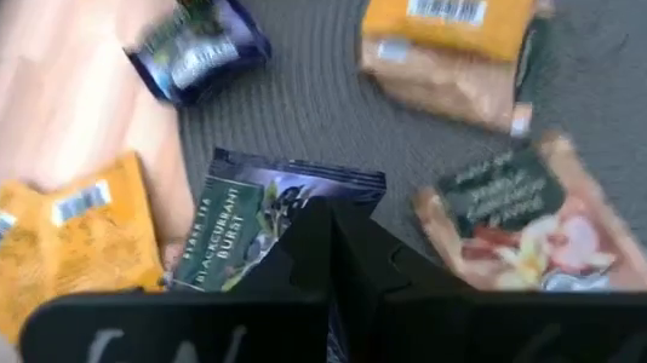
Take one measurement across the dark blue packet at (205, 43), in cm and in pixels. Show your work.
Actual size ≈ 6.2 cm
Edges: (144, 81), (250, 16)
Apparent size = √((250 - 144)² + (81 - 16)²) = 124 px
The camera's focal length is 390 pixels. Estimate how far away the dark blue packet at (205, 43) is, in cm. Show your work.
Distance = focal length · actual size / apparent size = 390 · 6.2 / 124 = 19.5 cm
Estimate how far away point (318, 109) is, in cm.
18.3
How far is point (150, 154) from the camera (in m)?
0.202
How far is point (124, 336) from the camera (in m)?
0.036
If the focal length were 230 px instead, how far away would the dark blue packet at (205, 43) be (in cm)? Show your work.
Distance = focal length · actual size / apparent size = 230 · 6.2 / 124 = 11.5 cm
